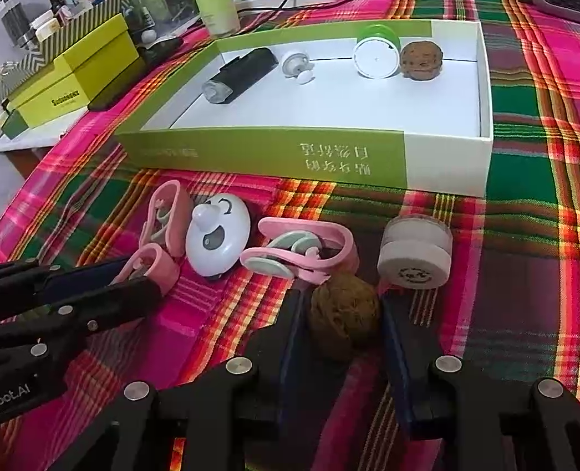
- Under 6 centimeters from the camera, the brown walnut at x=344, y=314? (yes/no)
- no
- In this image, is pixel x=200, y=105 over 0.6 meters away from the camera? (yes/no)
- no
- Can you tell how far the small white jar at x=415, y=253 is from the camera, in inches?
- 4.3 inches or so.
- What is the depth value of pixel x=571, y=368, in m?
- Its depth is about 0.084 meters.
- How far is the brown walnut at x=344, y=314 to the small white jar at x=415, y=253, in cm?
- 3.1 centimeters
